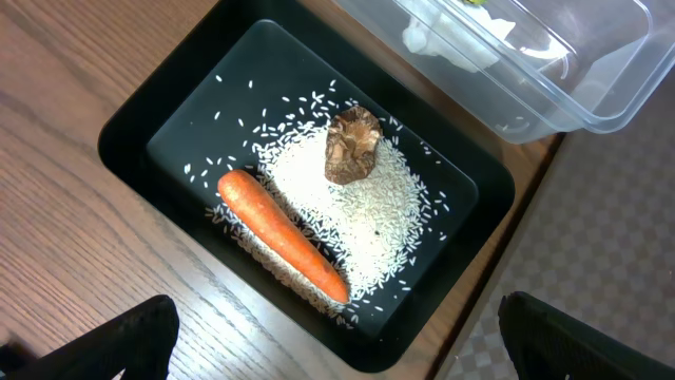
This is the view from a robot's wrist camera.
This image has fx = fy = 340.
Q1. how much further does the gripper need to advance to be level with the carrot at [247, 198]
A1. 0.154 meters.

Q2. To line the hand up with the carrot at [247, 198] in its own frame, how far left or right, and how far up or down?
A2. 0.068 meters left / 0.045 meters down.

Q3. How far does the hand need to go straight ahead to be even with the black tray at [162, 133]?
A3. 0.205 meters.

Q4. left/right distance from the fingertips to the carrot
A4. 0.068 meters left.

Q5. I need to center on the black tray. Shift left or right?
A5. Left.

